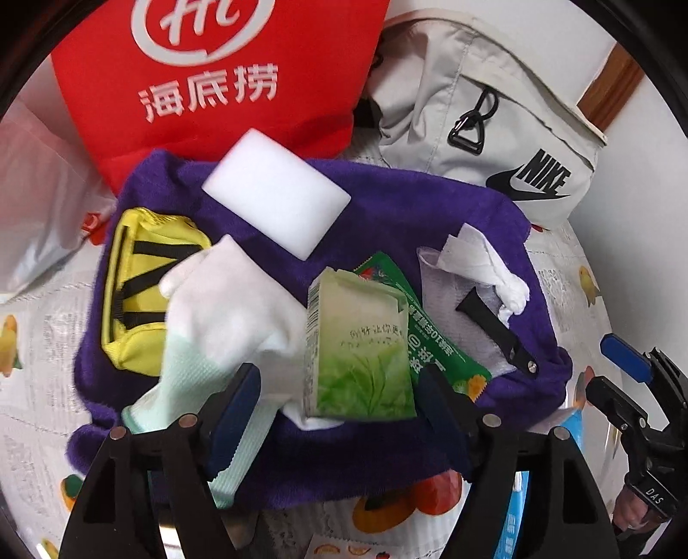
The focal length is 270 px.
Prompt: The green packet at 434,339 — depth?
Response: Somewhere near 163 millimetres.

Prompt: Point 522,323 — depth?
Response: Somewhere near 187 millimetres.

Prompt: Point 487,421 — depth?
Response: Somewhere near 70 millimetres.

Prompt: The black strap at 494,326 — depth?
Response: Somewhere near 186 millimetres.

